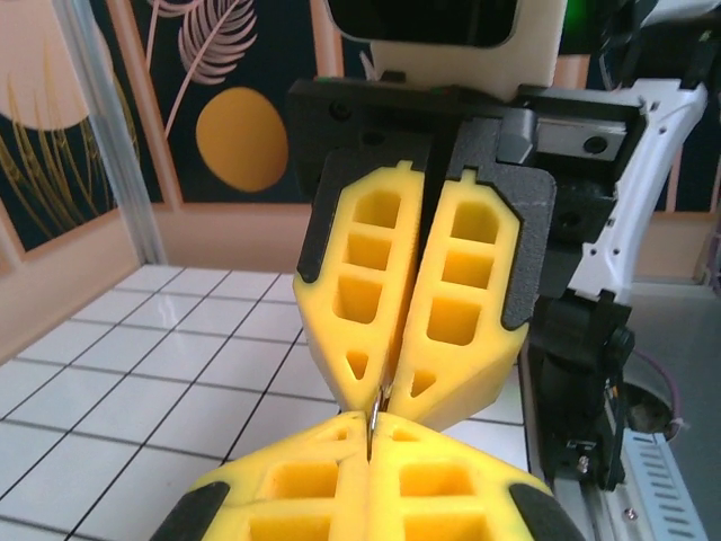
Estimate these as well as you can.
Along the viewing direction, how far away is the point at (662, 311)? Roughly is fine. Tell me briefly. Maybe 0.63 metres.
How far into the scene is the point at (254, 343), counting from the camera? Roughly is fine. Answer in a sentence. I'd say 0.63 metres.
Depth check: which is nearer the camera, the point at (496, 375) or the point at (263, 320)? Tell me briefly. the point at (496, 375)
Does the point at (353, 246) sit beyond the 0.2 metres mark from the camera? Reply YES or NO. NO
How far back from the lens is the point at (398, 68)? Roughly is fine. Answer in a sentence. It's 0.13 metres away.
